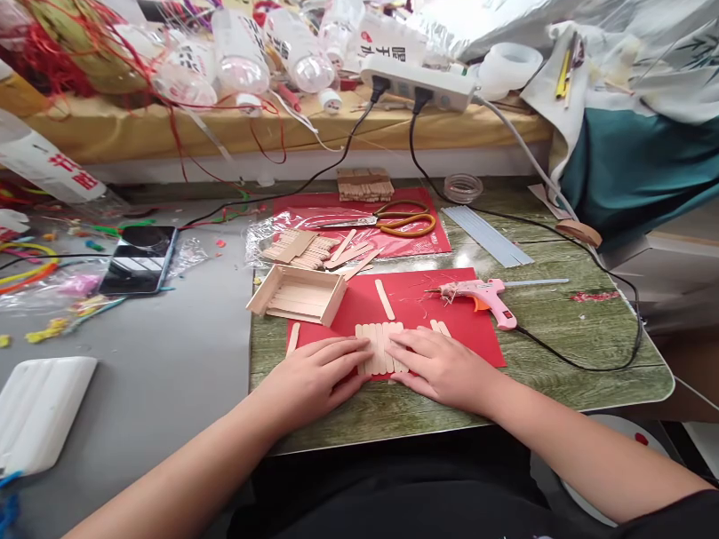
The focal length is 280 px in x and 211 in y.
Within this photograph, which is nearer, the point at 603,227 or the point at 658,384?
the point at 658,384

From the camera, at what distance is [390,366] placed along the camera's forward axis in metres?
0.36

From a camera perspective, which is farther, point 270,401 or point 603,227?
point 603,227

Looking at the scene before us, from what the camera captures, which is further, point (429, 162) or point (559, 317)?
point (429, 162)

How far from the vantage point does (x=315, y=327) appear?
1.350 ft

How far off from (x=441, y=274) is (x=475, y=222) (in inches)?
6.65

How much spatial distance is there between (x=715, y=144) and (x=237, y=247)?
82.1 centimetres

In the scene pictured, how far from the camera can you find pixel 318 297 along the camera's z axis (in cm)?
41.8

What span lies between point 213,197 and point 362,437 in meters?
0.59

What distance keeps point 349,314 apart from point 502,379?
0.23 metres

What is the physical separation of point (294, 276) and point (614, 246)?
73.6 centimetres

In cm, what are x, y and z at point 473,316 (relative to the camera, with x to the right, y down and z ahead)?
(17.2, 9.3, 39.5)

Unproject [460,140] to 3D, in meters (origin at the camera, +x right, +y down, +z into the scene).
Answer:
(0.167, -0.279, 0.467)

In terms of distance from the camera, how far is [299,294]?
0.43 meters

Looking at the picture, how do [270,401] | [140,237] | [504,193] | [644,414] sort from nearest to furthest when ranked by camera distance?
[270,401] < [504,193] < [140,237] < [644,414]

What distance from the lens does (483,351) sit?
14.16 inches

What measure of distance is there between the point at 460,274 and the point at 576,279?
20.5 cm

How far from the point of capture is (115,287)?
468 millimetres

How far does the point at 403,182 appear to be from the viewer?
2.020 ft

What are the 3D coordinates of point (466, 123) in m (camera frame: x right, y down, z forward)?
(0.169, -0.299, 0.445)

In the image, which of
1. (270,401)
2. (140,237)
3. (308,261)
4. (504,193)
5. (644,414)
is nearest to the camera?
(270,401)

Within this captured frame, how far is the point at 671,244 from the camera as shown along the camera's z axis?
51.5 centimetres

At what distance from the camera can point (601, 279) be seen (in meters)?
0.42
